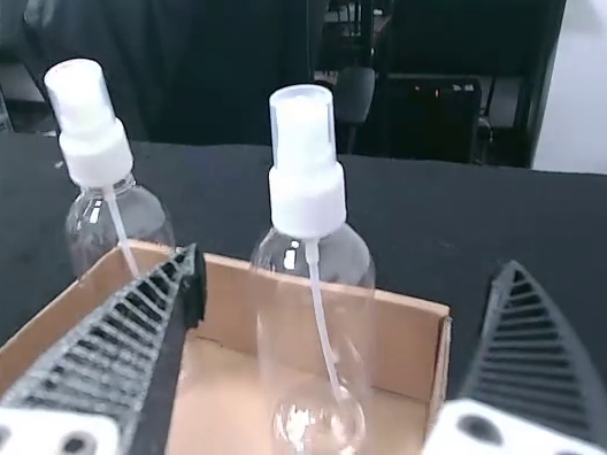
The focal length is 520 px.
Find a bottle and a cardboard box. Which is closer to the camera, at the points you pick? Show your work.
Bottle: at (115, 213), depth: about 18.9 cm
Cardboard box: at (220, 414), depth: about 21.1 cm
Comparison: 18.9 < 21.1
Answer: bottle
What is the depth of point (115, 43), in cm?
60.7
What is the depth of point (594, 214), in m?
0.30
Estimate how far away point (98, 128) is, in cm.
17.6
